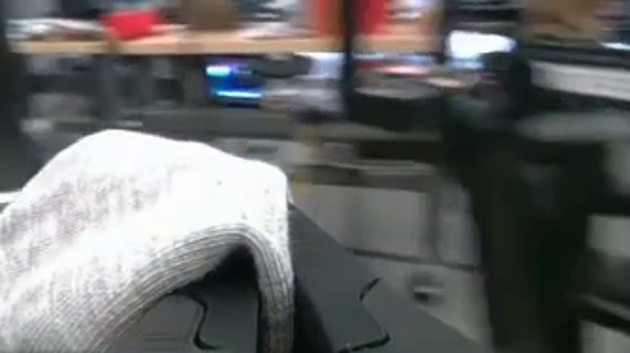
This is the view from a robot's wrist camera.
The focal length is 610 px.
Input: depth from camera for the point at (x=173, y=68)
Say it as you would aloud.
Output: Nine feet
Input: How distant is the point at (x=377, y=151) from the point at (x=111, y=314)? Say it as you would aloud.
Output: Three feet
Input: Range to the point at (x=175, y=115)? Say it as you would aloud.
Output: Eight feet
